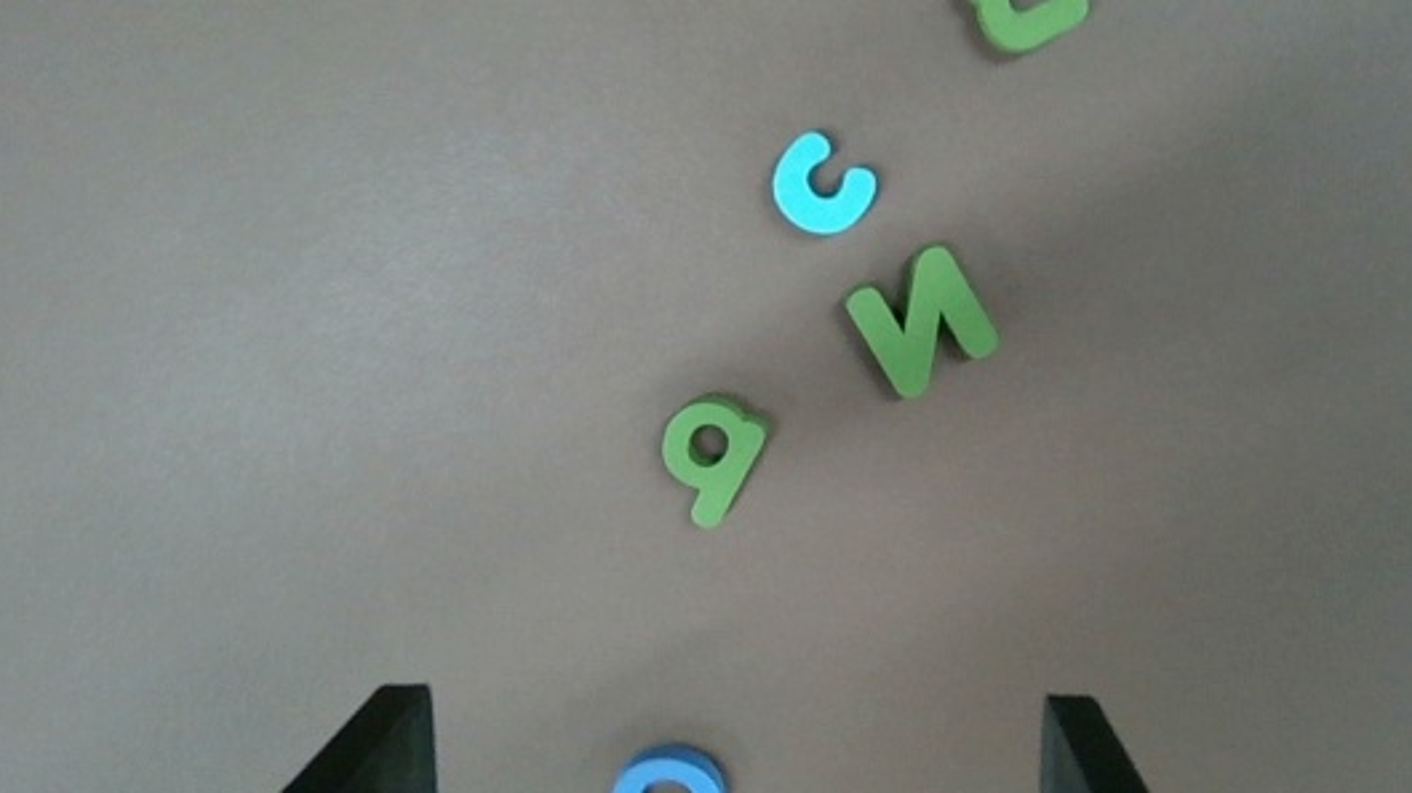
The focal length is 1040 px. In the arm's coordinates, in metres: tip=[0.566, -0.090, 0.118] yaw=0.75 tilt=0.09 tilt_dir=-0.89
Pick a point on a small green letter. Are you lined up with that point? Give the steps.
Small green letter: pixel (940, 295)
Spot straight below the gripper: (768, 504)
Gap right in the picture ~ 0.045 m
Gap up in the picture ~ 0.058 m
Picture right, in the arm's axes = (cos(yaw), sin(yaw)) = (cos(0.75), sin(0.75)) = (0.732, 0.682)
Picture up, in the arm's axes = (-sin(yaw), cos(yaw)) = (-0.682, 0.732)
Move = gap right * picture right + gap up * picture up = 0.045 * (0.732, 0.682) + 0.058 * (-0.682, 0.732) = (-0.007, 0.073) m
New position = tip + move = (0.566, -0.090) + (-0.007, 0.073) = (0.559, -0.017) m
Length of the move = sqrt((-0.007)**2 + 0.073**2) = 0.073 m
Lined up (within 0.02 m)? 0.073 >= 0.02, so no
